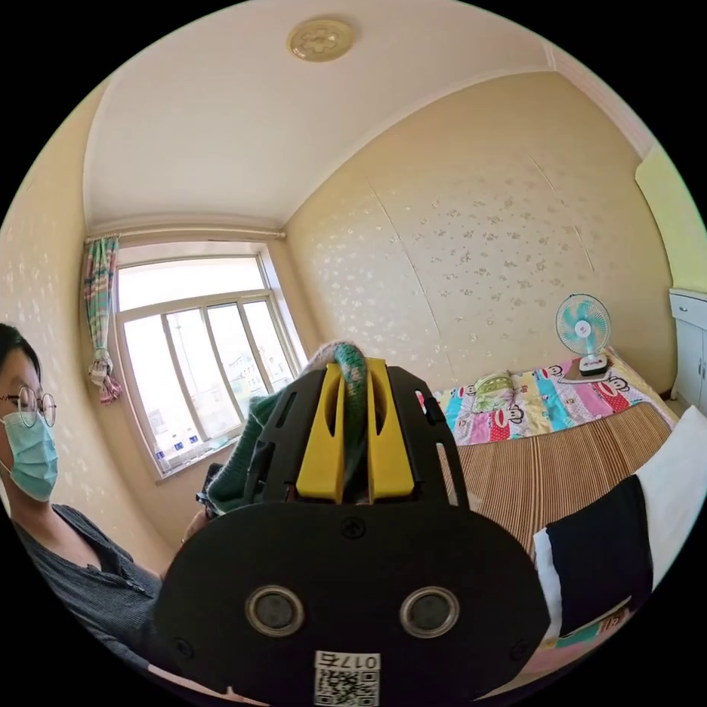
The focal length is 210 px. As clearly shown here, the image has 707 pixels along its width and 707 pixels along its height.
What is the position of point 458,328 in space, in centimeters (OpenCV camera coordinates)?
(82.5, -20.6, 155.5)

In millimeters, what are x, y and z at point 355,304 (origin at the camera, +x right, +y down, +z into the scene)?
(19, -499, 2111)

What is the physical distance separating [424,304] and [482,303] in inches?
18.65

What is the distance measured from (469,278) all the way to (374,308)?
2.954 feet

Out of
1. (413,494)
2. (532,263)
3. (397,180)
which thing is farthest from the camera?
(397,180)

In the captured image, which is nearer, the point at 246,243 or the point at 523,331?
the point at 523,331

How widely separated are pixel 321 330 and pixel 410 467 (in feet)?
8.193

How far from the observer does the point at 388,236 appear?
5.621 ft

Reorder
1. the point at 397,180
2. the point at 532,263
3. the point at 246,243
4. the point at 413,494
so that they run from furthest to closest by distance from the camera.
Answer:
the point at 246,243
the point at 397,180
the point at 532,263
the point at 413,494

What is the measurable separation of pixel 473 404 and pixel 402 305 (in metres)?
1.002

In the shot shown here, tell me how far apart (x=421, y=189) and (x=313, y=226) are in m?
1.282

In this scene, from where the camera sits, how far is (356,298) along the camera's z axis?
6.856ft

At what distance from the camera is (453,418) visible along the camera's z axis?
1244mm

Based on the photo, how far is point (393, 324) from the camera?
190.4cm

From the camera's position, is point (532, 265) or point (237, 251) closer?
point (532, 265)

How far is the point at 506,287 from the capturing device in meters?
1.254

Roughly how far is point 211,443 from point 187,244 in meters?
1.961

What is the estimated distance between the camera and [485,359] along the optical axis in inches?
57.69

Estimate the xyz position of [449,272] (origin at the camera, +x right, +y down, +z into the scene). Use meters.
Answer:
(0.743, -0.634, 1.487)

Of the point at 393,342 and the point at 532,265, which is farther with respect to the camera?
the point at 393,342

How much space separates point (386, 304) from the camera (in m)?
1.902

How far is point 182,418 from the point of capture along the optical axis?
1427mm

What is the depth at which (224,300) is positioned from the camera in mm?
2054
